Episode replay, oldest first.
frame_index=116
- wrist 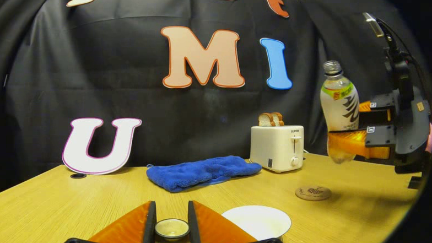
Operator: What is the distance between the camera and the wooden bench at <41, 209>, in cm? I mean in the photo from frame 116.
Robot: 16 centimeters
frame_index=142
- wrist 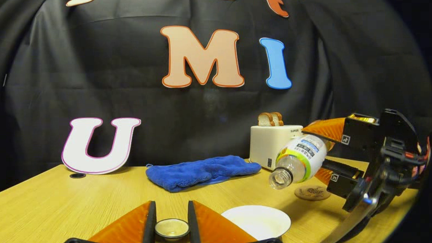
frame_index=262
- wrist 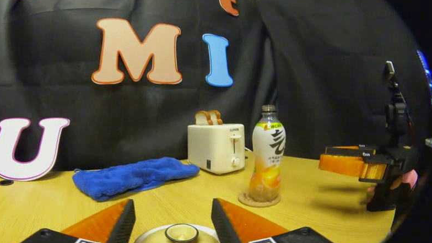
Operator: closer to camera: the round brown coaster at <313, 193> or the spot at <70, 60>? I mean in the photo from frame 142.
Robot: The round brown coaster at <313, 193>
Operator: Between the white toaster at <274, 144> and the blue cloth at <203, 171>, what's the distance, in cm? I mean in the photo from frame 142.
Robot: 26 centimeters
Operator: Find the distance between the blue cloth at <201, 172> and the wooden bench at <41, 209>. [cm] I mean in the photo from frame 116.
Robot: 39 centimeters
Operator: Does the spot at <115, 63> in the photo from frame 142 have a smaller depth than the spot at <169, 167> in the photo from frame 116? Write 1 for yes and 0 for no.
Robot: 0
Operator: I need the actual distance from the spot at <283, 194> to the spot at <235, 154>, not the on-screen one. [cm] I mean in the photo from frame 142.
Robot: 41 centimeters
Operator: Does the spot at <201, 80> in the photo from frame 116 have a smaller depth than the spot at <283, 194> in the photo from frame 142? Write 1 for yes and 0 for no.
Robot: 0
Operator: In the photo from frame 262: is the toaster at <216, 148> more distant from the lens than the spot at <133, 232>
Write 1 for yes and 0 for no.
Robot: 1
